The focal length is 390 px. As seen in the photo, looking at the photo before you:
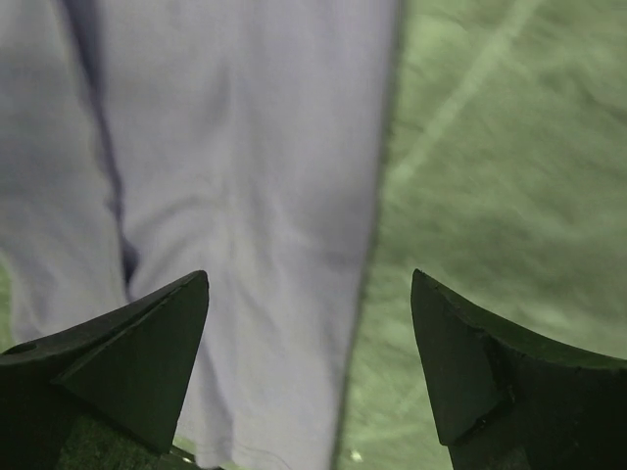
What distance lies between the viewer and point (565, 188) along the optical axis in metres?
0.149

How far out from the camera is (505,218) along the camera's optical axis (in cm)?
16.1

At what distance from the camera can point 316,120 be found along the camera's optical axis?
0.562 feet

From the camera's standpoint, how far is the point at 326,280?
0.200 m

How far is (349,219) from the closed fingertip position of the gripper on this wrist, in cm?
4.6

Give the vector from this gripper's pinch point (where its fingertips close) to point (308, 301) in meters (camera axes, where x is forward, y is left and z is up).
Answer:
(0.060, 0.002, -0.018)

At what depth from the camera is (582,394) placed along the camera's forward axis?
5.0 centimetres

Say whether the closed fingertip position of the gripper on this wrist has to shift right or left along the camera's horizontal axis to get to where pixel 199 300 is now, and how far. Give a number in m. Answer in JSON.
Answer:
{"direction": "left", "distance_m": 0.039}

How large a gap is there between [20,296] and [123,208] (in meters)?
0.153

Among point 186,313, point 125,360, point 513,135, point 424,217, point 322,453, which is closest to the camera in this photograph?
point 125,360

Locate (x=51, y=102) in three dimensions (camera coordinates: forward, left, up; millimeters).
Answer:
(217, 154, 74)

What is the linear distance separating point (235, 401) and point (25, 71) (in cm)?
23.7

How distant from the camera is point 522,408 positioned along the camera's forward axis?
0.065 metres

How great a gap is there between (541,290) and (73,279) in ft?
0.948

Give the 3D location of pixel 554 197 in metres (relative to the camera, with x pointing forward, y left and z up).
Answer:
(0.151, -0.092, 0.014)

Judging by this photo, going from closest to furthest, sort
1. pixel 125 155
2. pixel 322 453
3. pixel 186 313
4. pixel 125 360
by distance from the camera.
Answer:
pixel 125 360 < pixel 186 313 < pixel 125 155 < pixel 322 453

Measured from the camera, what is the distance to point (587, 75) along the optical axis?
0.440ft

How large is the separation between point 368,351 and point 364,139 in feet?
0.368

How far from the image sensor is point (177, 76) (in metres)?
0.185

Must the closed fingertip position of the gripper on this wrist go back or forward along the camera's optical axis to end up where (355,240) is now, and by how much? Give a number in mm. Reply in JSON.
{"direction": "forward", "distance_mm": 38}

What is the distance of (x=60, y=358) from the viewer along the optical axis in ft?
0.224

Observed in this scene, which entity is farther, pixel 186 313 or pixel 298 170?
pixel 298 170

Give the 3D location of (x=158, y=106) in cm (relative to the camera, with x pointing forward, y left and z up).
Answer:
(19.5, 8.3, 6.5)

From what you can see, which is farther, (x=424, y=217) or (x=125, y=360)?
(x=424, y=217)

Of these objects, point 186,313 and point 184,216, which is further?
point 184,216

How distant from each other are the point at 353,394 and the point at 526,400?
17.2cm
